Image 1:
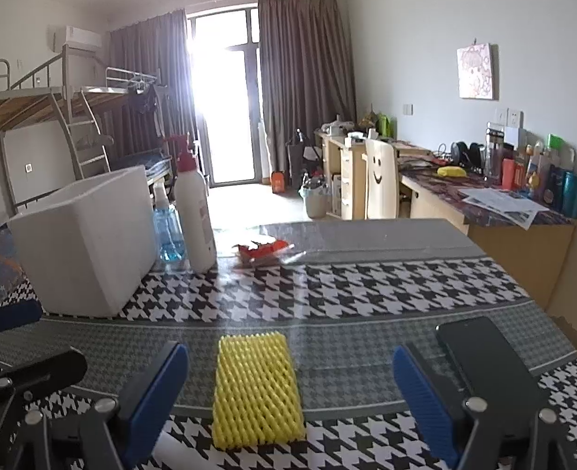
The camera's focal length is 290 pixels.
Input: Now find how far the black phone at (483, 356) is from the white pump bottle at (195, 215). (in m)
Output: 0.377 m
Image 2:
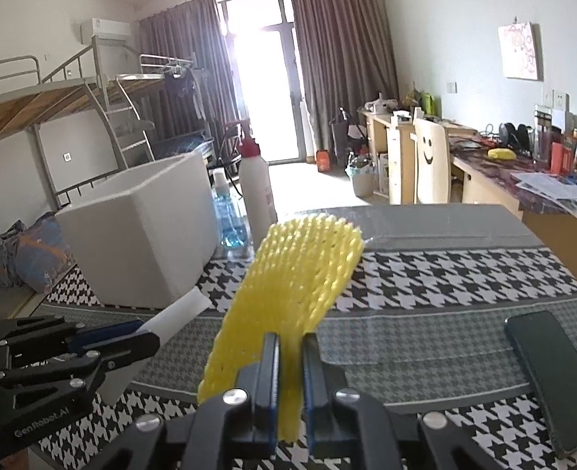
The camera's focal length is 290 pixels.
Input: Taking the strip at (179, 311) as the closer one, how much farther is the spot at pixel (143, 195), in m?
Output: 0.090 m
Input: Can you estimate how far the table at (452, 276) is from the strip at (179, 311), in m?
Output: 0.312 m
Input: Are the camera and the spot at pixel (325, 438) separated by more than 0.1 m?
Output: no
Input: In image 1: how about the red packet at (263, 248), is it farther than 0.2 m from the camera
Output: yes
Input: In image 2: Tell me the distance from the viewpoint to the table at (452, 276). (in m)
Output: 0.315 m
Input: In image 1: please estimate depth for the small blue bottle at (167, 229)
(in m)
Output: 0.426 m
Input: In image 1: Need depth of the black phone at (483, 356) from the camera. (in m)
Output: 0.204 m
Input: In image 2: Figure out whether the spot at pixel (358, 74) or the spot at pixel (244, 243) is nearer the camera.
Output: the spot at pixel (244, 243)
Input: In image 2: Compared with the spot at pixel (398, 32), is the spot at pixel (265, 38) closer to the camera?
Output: no
